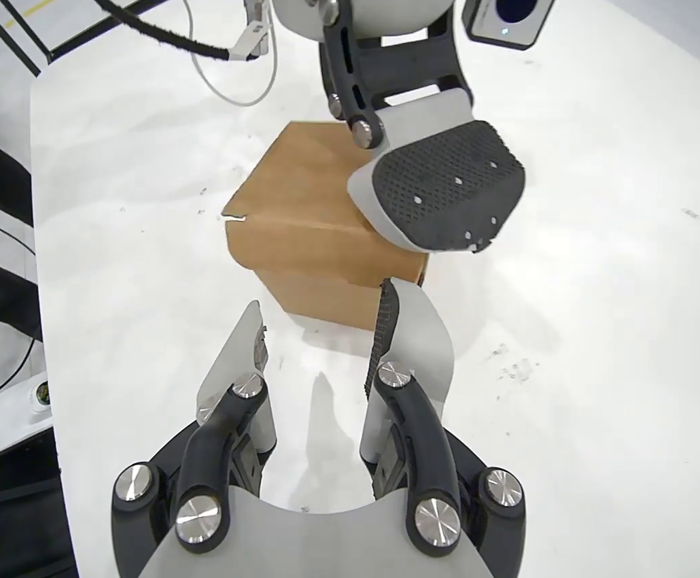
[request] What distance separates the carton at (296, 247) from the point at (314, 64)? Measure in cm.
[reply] 27.6 centimeters
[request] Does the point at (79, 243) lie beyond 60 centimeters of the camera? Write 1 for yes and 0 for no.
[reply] 0
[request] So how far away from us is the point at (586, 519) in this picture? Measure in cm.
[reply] 15.7 centimeters
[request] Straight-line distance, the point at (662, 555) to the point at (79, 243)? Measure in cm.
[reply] 43.7 centimeters
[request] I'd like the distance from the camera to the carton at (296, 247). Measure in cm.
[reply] 13.4 centimeters
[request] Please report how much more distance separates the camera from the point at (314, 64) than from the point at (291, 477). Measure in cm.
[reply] 14.3 centimeters
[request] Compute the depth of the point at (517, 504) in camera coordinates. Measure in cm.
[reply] 6.7 centimeters
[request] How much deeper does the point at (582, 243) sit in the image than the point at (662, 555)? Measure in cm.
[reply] 7.0 centimeters
